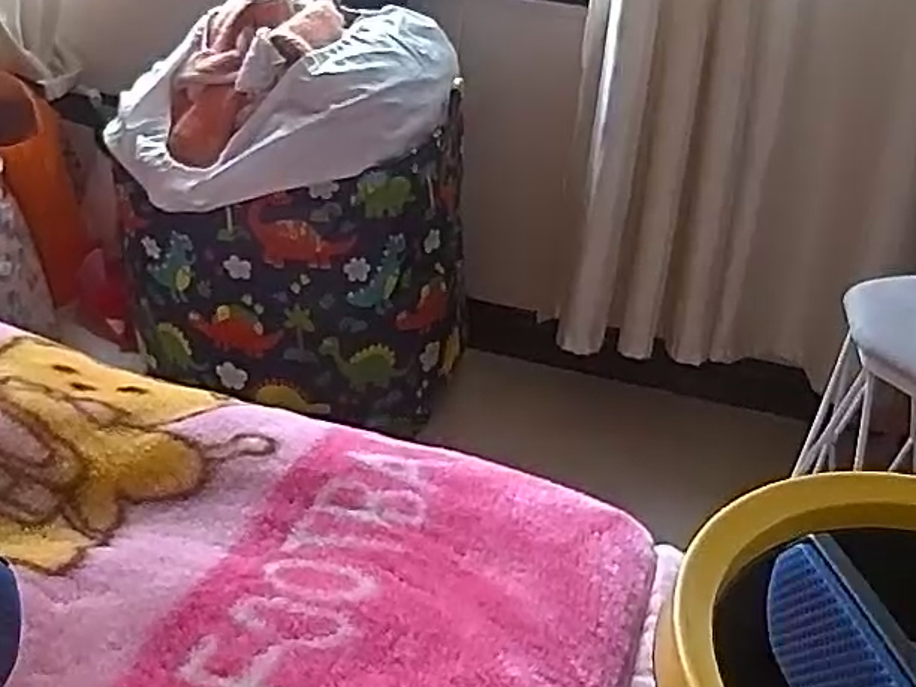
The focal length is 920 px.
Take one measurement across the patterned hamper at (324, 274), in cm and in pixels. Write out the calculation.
True span ≈ 49.6 cm
Opposite edges: (134, 293), (461, 261)
Span in pixels = √((461 - 134)² + (293 - 261)²) = 329 px
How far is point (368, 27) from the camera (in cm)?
125.3
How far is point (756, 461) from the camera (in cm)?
136.6
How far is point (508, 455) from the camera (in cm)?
135.8
